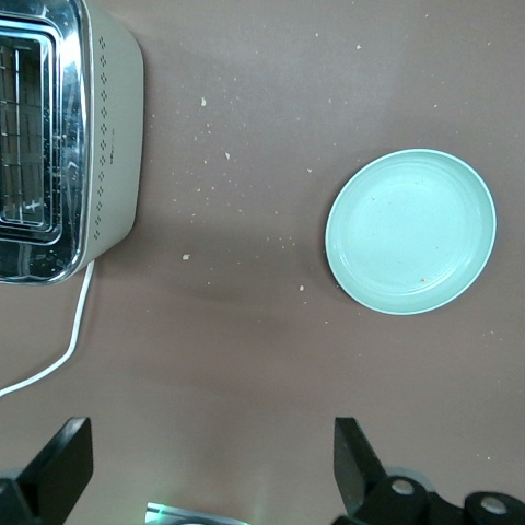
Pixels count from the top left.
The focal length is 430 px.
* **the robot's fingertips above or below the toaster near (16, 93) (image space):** Below.
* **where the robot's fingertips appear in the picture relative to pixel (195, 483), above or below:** Above.
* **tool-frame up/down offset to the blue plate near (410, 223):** 0.084 m up.
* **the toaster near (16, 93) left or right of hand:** Left.
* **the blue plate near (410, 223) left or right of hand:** Right.
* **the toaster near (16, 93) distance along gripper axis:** 0.187 m.
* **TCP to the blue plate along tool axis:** 0.354 m.
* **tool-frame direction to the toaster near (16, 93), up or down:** Up.
